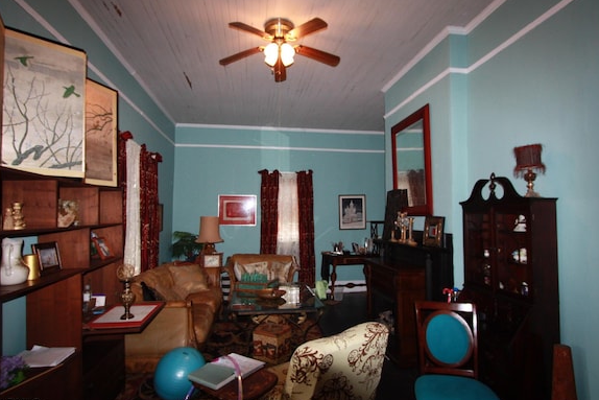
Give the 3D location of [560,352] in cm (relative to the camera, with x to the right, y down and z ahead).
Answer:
(172, 100, 207)

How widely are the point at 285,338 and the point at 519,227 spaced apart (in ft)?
7.57

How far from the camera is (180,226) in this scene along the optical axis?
21.2 ft

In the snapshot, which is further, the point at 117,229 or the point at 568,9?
the point at 117,229

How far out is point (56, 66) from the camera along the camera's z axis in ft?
7.15

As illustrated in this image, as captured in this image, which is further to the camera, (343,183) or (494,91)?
(343,183)

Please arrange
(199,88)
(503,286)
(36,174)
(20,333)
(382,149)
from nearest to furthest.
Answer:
(36,174), (20,333), (503,286), (199,88), (382,149)

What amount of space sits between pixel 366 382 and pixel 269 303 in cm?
218

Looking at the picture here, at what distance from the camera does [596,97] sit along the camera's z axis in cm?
213

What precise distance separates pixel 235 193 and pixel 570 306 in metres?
5.62

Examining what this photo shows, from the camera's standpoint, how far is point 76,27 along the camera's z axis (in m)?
2.83

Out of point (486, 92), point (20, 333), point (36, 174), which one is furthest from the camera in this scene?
point (486, 92)

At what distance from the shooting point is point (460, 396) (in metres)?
1.99

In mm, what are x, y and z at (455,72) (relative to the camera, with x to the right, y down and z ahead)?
(1638, -1341, 3316)

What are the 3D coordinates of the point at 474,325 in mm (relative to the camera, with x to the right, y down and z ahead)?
(1279, 919, 2294)

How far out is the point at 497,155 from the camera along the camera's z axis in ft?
9.63

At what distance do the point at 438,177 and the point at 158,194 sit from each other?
14.2 feet

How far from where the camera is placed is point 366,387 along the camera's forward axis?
1.78m

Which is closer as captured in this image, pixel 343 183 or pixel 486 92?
pixel 486 92

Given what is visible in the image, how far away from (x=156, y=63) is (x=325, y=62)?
2.32m

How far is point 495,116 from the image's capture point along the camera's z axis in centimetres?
296

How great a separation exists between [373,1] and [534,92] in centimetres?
158

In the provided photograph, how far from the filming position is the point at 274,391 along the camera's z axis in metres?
1.82
